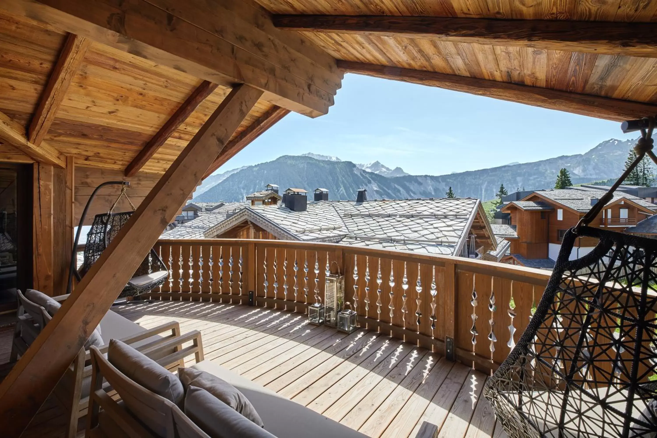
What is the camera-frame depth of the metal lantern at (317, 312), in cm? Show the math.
Opposite edges: (316, 303), (316, 325)
Real span parallel to the image plane ≈ 25.6 cm
Apparent span = 325 - 303 = 22 px
Focal length ≈ 320 px
Distance from the camera = focal length * real span / apparent span = 320 * 25.6 / 22 = 372.4 cm
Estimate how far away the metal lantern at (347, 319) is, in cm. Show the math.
Opposite edges: (348, 309), (348, 333)
Real span parallel to the image plane ≈ 26.6 cm
Apparent span = 333 - 309 = 24 px
Distance from the camera = focal length * real span / apparent span = 320 * 26.6 / 24 = 354.7 cm
